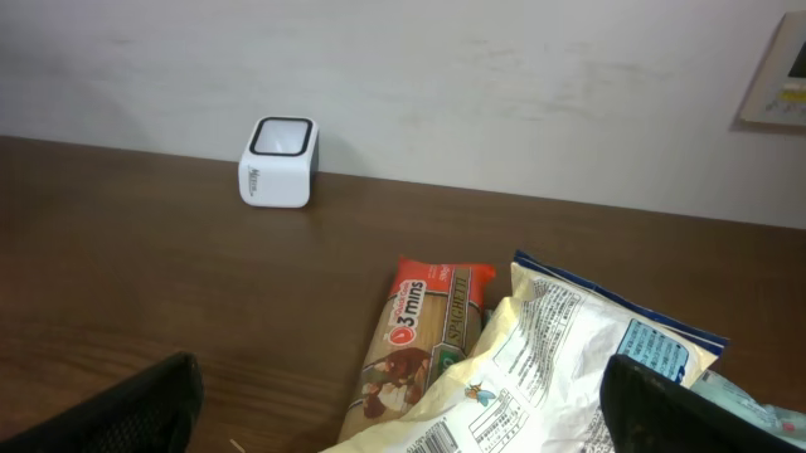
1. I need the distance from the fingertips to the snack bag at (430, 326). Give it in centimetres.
21.2
